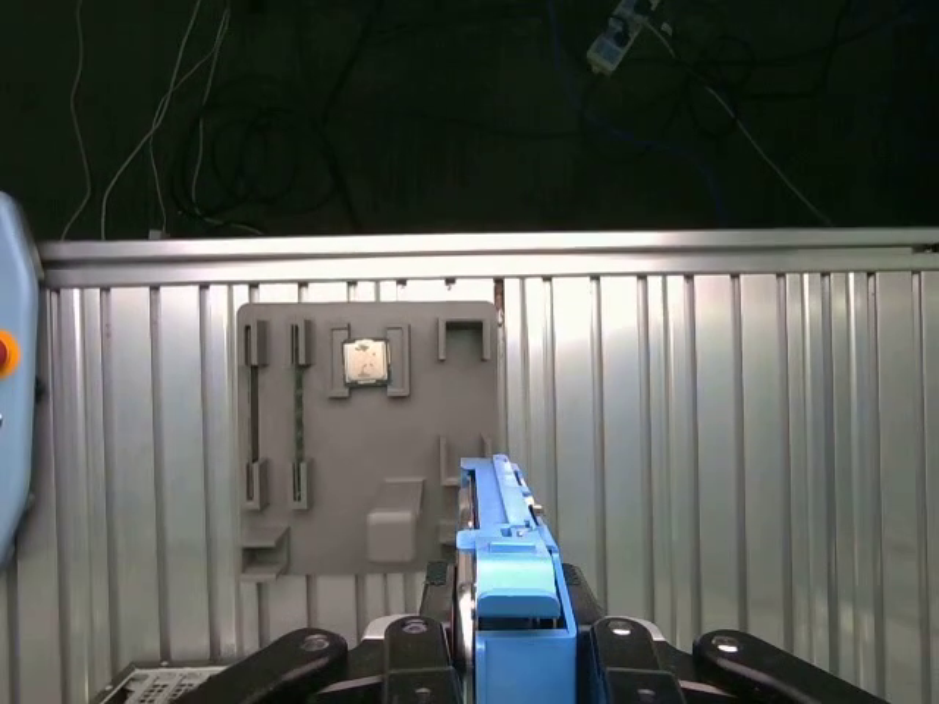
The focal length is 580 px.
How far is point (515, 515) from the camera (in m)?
0.166
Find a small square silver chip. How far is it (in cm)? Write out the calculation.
Pixel: (363, 355)
Endpoints: (366, 339), (366, 385)
Apparent size = 385 − 339 = 46 px
Physical size ≈ 3.5 cm
Depth = focal length × physical size / apparent size = 580 × 3.5 / 46 = 44.1 cm
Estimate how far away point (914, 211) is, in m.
1.346
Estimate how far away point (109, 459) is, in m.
0.462
